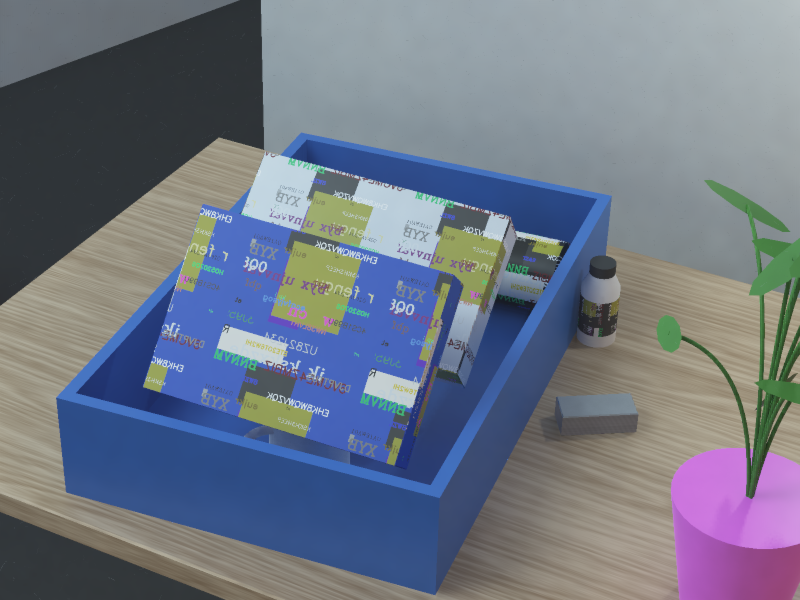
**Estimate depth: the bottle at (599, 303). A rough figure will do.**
It's 7 ft away.

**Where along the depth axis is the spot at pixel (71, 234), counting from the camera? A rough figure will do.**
Around 12 ft.

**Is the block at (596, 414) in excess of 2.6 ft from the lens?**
yes

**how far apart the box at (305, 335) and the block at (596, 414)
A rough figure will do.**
Roughly 1 ft in a straight line.

